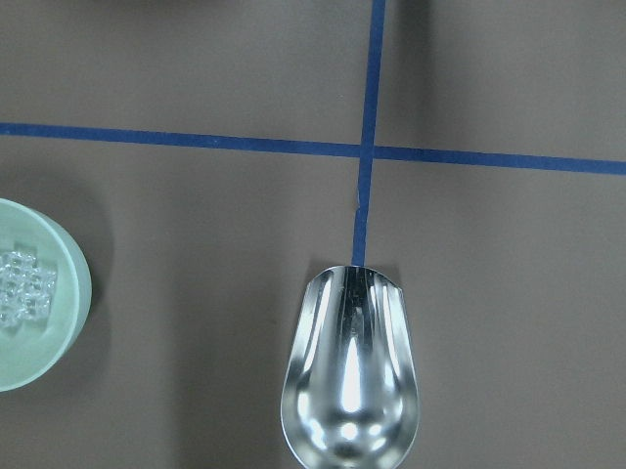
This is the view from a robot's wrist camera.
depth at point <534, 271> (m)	0.349
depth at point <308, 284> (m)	0.354
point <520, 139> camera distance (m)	0.347
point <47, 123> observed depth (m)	0.363
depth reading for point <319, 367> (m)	0.335
